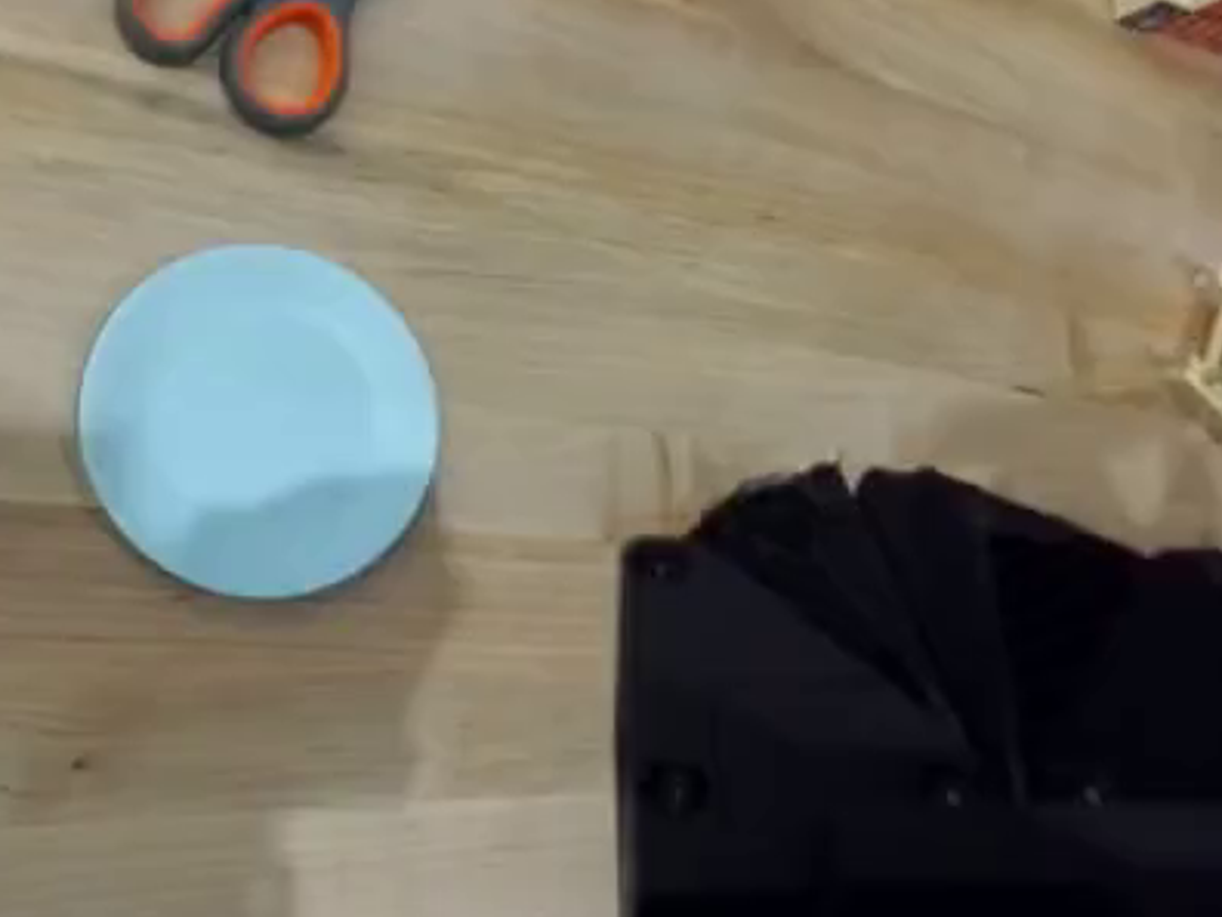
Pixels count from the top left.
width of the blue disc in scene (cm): 11.4
